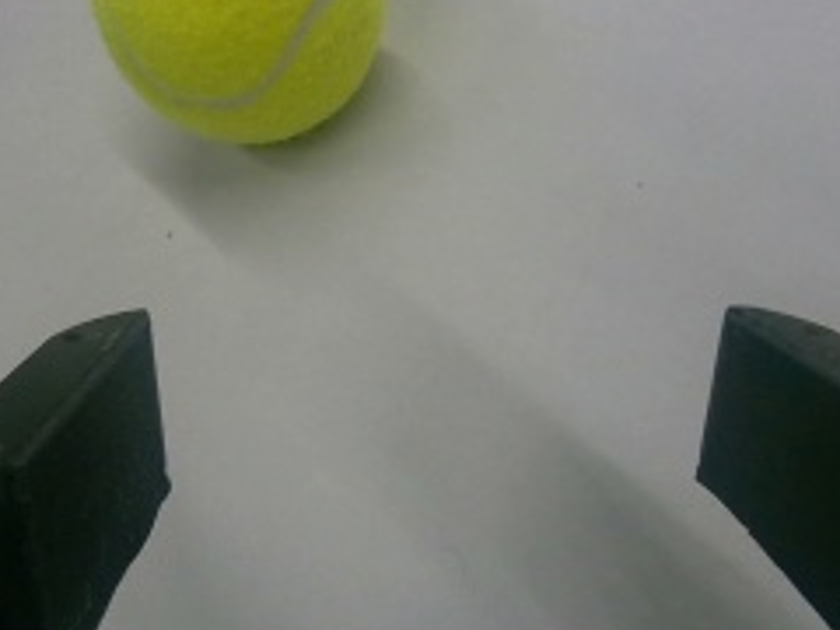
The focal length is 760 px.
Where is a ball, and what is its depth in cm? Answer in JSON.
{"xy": [239, 36], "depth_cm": 14.9}
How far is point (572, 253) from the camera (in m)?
0.157
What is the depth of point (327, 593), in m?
0.135
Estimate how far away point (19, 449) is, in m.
0.069
